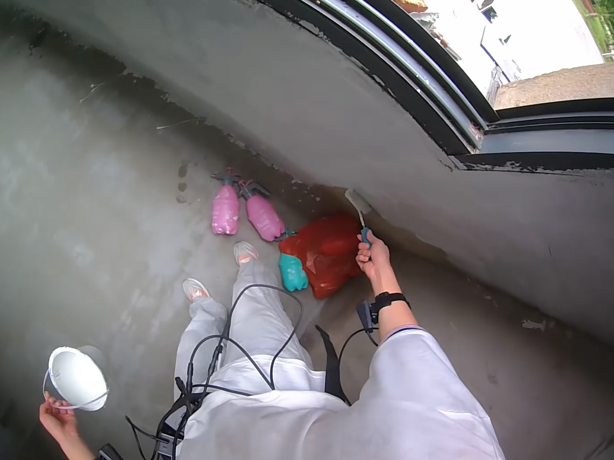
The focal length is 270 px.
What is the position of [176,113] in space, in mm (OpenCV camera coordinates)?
(-660, -600, 1184)

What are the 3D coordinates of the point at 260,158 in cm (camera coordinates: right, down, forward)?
(-22.5, -35.2, 129.6)

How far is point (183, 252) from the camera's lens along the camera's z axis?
1298mm

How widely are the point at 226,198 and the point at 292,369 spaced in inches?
35.26

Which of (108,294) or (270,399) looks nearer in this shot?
(270,399)

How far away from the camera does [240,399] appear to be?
0.388m

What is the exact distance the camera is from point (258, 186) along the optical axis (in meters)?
1.226

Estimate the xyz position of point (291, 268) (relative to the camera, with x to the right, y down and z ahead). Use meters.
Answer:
(-0.077, 0.186, 1.314)

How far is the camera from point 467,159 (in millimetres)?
295

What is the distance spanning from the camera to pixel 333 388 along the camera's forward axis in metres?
0.459

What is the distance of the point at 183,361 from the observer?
810mm

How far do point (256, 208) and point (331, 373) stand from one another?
887 millimetres

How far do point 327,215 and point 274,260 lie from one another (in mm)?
358

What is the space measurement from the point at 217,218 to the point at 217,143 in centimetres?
38.6

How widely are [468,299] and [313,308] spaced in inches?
36.21

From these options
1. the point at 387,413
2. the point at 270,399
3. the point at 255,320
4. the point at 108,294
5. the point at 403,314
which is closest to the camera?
the point at 387,413

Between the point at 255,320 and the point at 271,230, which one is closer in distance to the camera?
the point at 255,320

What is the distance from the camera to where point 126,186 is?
116.6cm

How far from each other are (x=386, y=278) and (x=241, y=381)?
0.372 metres

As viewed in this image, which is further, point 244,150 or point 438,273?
point 244,150

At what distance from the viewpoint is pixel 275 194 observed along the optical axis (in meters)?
1.348

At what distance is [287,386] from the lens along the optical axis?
44.1 cm

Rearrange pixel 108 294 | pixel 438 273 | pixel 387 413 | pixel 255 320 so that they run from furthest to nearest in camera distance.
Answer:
pixel 108 294, pixel 438 273, pixel 255 320, pixel 387 413
